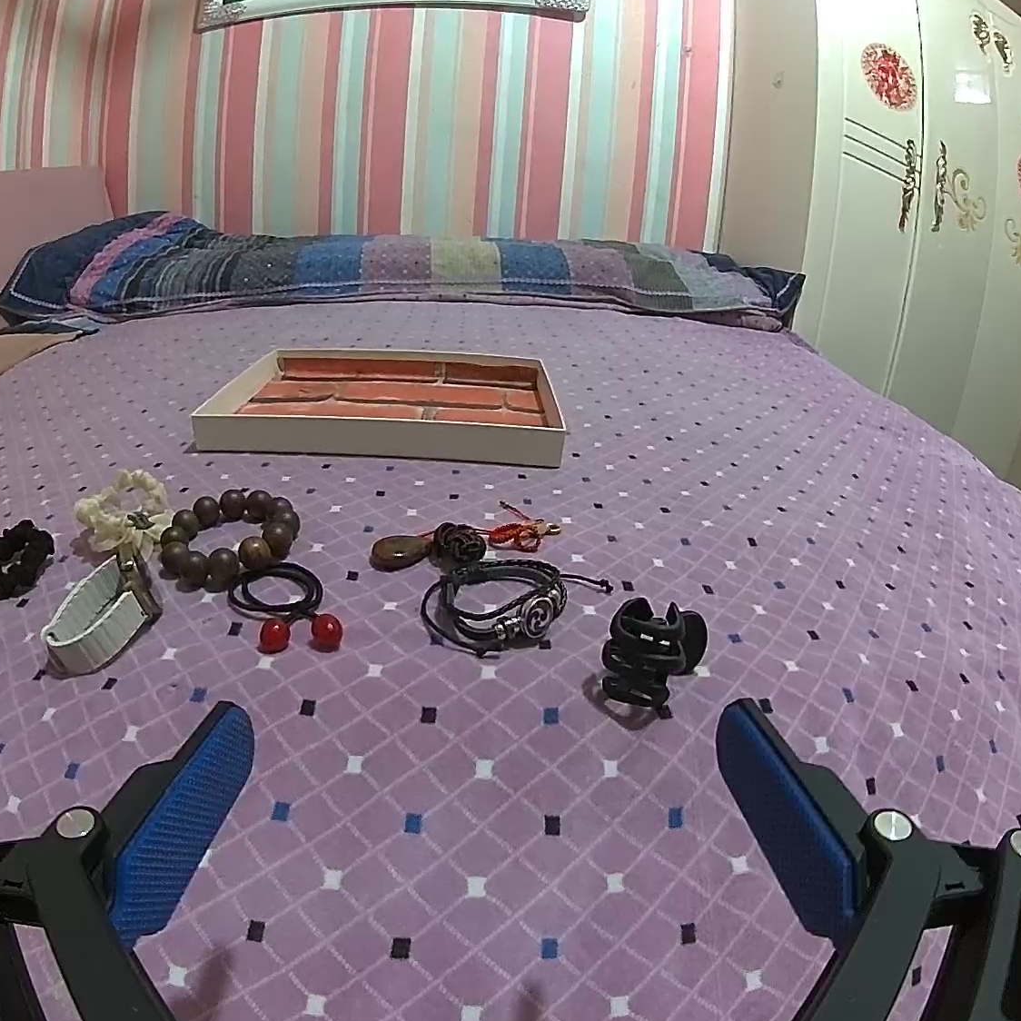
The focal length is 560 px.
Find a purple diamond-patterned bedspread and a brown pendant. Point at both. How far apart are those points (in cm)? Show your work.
Purple diamond-patterned bedspread: at (481, 911), depth ≈ 17.0 cm
Brown pendant: at (391, 550), depth ≈ 32.7 cm
Offset across the image ≈ 13.8 cm
Depth offset = 32.7 - 17.0 = 15.7 cm
Straight-line distance = √(offset across the image² + depth offset²) = √(13.8² + 15.7²) = 20.9 cm
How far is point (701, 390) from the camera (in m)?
0.703
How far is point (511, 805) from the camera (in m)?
0.203
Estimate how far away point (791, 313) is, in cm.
124.9
